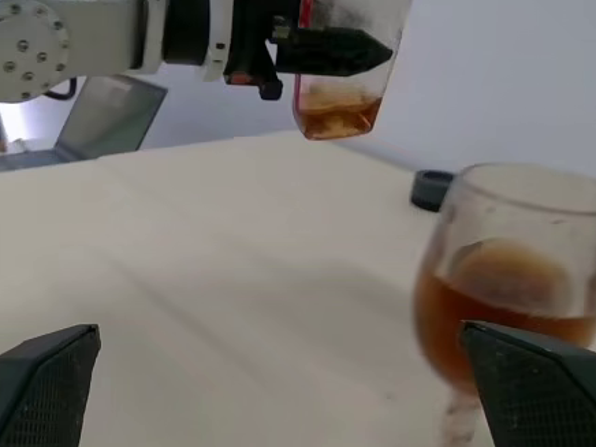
### How long is the drink at (x=332, y=112) please?
roughly 2.2 inches

